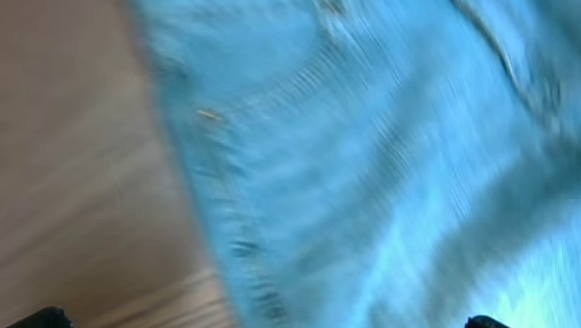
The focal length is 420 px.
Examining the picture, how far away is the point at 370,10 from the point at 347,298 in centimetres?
17.8

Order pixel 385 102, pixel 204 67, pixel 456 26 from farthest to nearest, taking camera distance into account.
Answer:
pixel 456 26 → pixel 385 102 → pixel 204 67

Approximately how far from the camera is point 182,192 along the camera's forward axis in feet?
0.736

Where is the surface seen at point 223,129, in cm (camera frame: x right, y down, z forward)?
(-3.8, -1.9, 23.5)

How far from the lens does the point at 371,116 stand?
0.260 metres

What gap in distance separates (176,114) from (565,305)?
10.89 inches

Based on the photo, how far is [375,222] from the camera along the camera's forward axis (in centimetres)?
25.0

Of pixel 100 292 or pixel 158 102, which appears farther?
pixel 158 102

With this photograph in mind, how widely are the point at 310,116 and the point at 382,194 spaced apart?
0.212 feet

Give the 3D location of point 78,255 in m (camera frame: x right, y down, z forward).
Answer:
(-0.110, 0.047, 0.206)

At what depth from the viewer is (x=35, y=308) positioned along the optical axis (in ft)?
0.647

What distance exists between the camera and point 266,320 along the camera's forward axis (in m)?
0.226

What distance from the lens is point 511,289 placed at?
26.8 cm

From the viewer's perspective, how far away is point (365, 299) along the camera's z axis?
0.794 ft

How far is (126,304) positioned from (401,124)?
0.629ft

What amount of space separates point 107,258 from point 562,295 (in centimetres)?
28.6

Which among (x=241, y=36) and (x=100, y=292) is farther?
(x=241, y=36)

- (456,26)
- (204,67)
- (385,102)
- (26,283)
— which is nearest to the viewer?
(26,283)

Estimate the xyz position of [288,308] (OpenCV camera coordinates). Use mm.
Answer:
(-1, 81, 230)

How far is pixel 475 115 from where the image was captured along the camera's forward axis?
0.279 metres

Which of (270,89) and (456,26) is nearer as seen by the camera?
(270,89)

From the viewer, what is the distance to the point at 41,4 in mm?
220

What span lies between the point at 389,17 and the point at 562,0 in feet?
0.456
